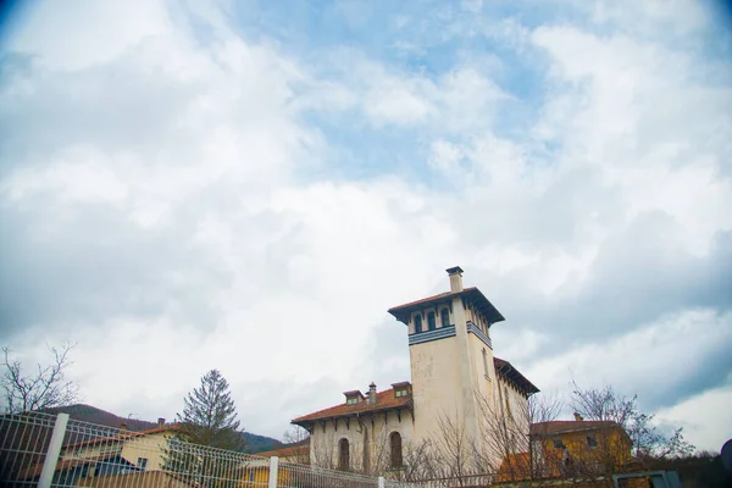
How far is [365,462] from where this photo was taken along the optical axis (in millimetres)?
26469

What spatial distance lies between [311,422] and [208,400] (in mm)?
13101

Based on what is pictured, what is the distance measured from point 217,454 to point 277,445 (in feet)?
167

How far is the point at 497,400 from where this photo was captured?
2842 centimetres

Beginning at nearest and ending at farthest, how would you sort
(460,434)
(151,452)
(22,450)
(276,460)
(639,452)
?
(22,450), (151,452), (276,460), (639,452), (460,434)

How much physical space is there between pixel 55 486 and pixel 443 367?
23.5m

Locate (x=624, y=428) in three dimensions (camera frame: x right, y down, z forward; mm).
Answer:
(10931, 7830, 19484)

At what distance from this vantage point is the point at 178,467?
793 cm

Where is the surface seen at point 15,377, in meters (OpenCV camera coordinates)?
(-16.44, 6.26, 21.56)

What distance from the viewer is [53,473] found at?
602 centimetres

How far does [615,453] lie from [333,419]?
649 inches

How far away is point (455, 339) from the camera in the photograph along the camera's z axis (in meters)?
27.6

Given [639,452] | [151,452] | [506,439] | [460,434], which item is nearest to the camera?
[151,452]

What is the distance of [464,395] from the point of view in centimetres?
2605

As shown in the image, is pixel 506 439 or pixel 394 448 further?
pixel 394 448

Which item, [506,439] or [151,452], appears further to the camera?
[506,439]

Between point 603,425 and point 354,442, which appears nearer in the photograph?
point 603,425

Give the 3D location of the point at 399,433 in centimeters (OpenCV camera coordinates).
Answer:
(195, 1101, 2669)

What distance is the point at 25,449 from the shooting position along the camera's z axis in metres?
5.78

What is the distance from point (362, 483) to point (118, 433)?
6899mm

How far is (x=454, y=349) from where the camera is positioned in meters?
27.5

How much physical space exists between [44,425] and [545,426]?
50.3 ft

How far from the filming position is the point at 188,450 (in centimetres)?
767
